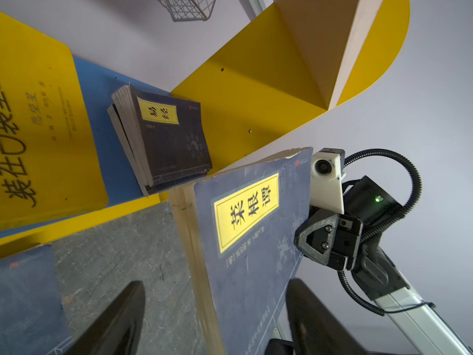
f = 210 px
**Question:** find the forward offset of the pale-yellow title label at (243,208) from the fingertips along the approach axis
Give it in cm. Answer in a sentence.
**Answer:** Only counting the approach direction, the pale-yellow title label at (243,208) is forward of the fingertip plane by 4.5 cm.

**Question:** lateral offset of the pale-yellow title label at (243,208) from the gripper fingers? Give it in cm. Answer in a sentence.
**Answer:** For the fingers to line up with the pale-yellow title label at (243,208), the hand should shift 2.1 cm right.

